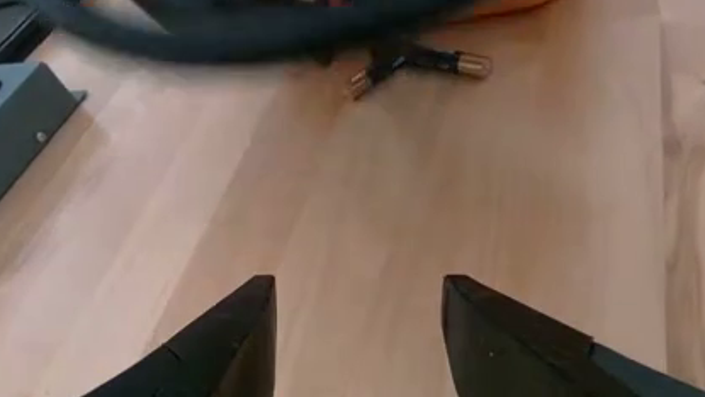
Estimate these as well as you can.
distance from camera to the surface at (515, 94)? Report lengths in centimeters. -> Somewhere near 25.1 centimeters.
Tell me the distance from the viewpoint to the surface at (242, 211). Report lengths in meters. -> Estimated at 0.258 meters.
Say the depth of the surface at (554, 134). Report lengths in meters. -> Looks like 0.230 meters.
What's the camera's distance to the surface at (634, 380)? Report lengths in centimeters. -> Close to 6.7 centimeters.
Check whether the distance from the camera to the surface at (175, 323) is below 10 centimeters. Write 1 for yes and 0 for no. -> 0
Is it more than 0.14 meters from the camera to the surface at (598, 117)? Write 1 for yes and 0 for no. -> 1
